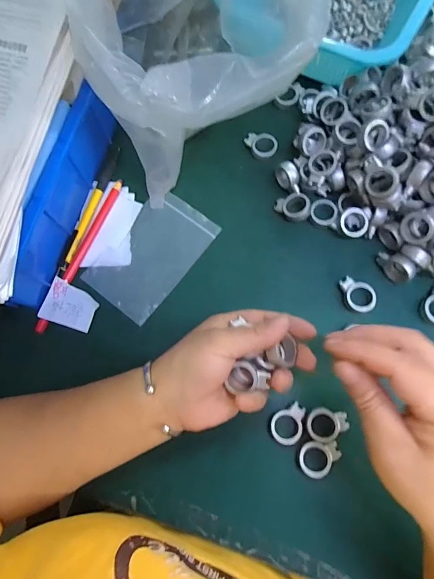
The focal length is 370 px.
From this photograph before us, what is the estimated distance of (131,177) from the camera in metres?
0.376

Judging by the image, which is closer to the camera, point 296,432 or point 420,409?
point 420,409

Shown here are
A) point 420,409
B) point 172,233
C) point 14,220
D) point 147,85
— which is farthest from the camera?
point 172,233

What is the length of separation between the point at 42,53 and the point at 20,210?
0.119 metres

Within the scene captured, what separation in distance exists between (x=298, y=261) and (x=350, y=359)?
5.77 inches

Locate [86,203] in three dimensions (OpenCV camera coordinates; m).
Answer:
(-0.134, -0.088, 0.367)

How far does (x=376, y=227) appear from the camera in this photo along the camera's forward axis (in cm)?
34.6

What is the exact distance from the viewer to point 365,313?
1.096ft

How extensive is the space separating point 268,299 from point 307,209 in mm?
93

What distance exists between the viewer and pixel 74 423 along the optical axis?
0.264 metres

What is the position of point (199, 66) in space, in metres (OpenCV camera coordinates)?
(-0.013, -0.154, 0.249)

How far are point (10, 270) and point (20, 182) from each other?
6.5 centimetres

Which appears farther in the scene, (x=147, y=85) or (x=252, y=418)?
(x=252, y=418)

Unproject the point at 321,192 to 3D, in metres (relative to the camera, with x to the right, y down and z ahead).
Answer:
(0.101, -0.095, 0.365)

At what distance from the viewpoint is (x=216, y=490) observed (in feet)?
1.022

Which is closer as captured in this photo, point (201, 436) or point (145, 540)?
point (145, 540)

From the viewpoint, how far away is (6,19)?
0.884 ft

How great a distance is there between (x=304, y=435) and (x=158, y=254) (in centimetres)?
20.9

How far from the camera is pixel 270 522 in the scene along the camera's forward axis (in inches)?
11.91

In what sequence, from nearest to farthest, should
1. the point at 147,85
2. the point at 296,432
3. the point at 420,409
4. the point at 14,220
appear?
the point at 420,409, the point at 147,85, the point at 14,220, the point at 296,432

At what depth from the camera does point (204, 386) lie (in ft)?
0.856

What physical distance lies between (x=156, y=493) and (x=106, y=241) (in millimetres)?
232

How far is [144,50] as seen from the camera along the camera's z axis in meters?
0.346
